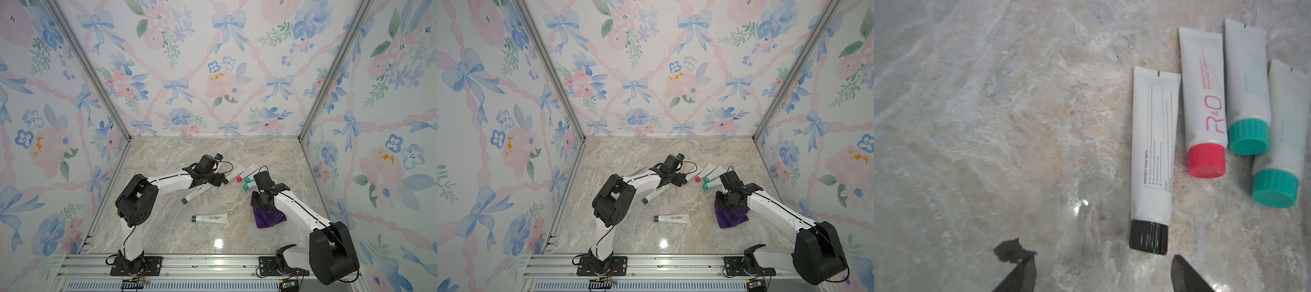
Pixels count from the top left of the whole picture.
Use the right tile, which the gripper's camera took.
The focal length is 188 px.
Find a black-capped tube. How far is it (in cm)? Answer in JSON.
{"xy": [1155, 147], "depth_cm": 15.5}
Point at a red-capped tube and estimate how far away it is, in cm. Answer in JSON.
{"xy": [1204, 96], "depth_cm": 16.8}
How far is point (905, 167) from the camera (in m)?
0.145
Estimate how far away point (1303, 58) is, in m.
0.207
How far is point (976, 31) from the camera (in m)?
0.184
